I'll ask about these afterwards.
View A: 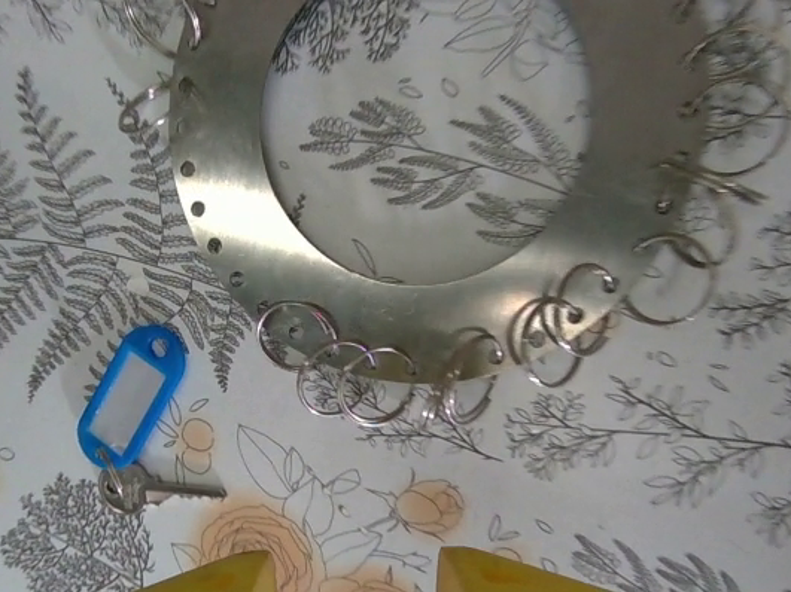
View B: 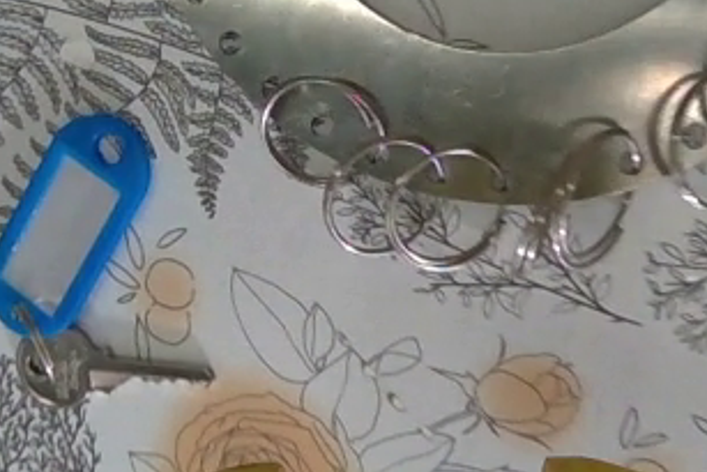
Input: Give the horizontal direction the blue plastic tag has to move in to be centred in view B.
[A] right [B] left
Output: [A]
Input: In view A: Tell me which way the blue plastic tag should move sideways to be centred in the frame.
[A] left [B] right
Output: [B]
